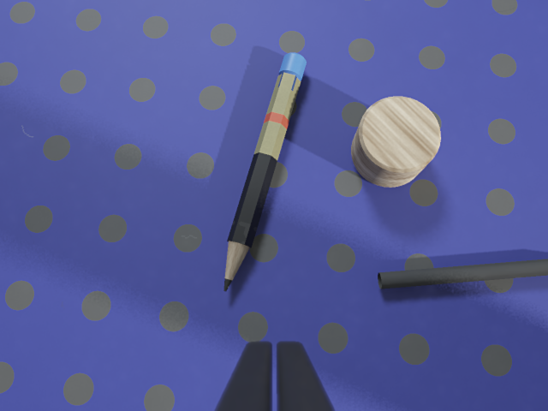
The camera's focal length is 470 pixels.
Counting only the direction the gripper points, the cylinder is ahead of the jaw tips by 9.0 cm.
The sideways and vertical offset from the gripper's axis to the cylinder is 4.2 cm to the right and 2.3 cm up.
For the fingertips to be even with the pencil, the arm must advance 9.9 cm.
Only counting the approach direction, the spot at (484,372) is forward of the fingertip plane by 6.8 cm.
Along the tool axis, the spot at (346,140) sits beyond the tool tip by 11.2 cm.
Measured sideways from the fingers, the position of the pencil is 0.3 cm to the left.
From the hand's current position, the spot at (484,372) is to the right.
